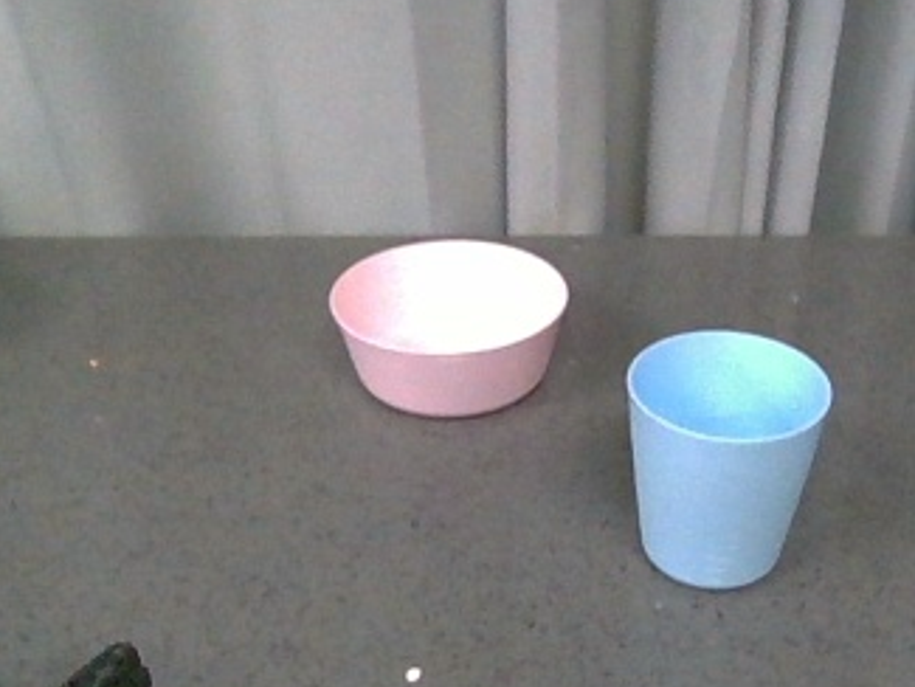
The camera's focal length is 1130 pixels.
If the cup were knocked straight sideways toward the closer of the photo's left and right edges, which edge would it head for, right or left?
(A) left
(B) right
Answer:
B
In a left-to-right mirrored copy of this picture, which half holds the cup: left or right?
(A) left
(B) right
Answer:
A
